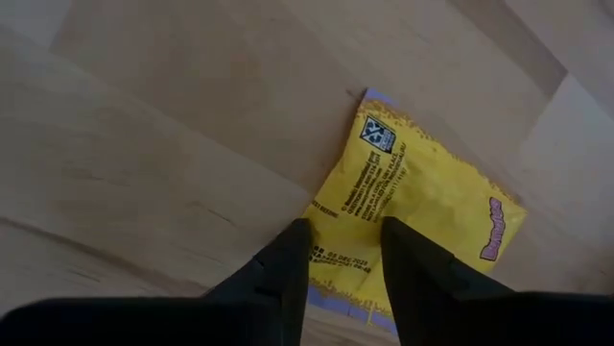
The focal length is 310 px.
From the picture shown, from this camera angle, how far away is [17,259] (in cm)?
8.7

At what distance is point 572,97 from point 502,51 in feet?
0.135

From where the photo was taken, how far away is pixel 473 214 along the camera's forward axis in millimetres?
119

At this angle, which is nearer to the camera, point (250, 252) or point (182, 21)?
point (182, 21)

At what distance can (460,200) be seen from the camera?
116mm

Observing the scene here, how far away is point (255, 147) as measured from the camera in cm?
9.7

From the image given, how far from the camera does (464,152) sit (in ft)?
0.384

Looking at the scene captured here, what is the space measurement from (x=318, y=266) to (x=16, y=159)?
0.305 feet

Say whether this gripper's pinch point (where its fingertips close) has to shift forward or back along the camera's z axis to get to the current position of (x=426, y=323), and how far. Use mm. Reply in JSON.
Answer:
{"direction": "back", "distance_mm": 40}

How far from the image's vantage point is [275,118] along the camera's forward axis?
9.6 centimetres

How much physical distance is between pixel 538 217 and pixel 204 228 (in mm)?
139

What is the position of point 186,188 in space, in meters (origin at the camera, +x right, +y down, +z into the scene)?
(-0.037, 0.004, 0.094)

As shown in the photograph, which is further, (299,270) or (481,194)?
(481,194)

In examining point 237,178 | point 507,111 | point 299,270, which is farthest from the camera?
point 507,111

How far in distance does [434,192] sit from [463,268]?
48 millimetres

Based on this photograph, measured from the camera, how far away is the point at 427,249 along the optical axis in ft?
0.252

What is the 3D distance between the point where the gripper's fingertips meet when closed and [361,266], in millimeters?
18

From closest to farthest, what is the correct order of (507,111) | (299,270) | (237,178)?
(299,270) → (237,178) → (507,111)

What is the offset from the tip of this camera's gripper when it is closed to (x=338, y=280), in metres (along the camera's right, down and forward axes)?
(0.000, 0.020, 0.005)

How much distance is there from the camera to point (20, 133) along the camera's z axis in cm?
8.0

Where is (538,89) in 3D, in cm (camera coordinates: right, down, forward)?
(8.9, -3.3, 11.9)

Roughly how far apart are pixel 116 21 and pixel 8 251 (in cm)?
7.0

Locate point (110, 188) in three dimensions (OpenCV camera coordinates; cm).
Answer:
(-5.7, 0.4, 8.9)

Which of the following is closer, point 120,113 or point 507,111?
point 120,113

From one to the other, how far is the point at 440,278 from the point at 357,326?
73 millimetres

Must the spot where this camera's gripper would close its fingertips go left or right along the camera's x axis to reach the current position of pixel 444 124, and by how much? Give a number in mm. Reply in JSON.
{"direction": "right", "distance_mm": 38}

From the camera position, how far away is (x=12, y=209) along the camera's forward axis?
8.4 centimetres
